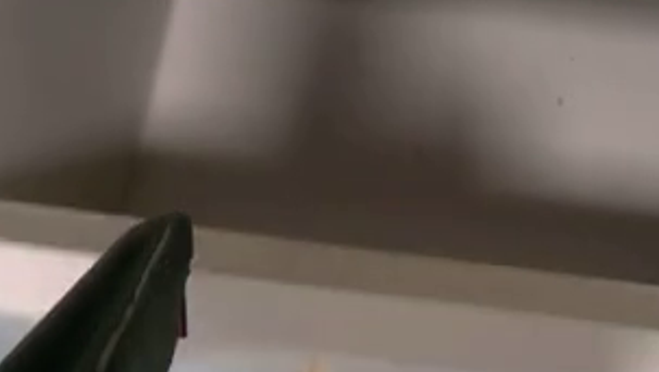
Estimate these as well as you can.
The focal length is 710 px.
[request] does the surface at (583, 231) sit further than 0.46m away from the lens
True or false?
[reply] False.
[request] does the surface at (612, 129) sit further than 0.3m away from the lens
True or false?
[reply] True.
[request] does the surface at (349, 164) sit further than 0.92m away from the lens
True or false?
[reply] False.
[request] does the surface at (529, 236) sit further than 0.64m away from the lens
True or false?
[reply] False.
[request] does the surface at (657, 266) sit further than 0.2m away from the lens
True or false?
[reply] True.
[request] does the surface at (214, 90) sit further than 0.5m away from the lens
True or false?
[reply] False.
